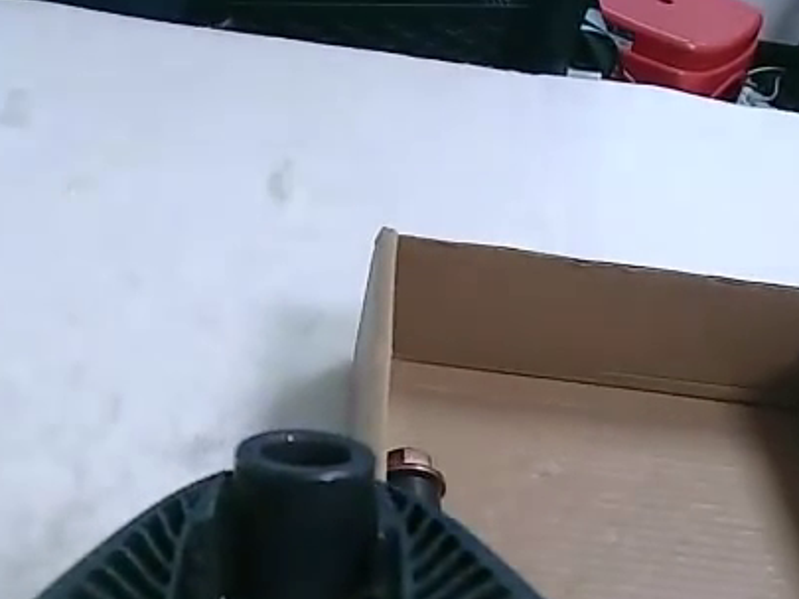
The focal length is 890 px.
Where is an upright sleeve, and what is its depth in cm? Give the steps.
Location: (296, 578)
Opposite edges: (219, 578), (373, 578)
Size in the image = 373 - 219 = 154 px
Real size ~ 2.1 cm
Depth = focal length * real size / size in the image = 890 * 2.1 / 154 = 12.1 cm
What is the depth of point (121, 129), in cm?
35.0
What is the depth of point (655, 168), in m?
0.382
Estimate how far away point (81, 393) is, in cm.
25.8
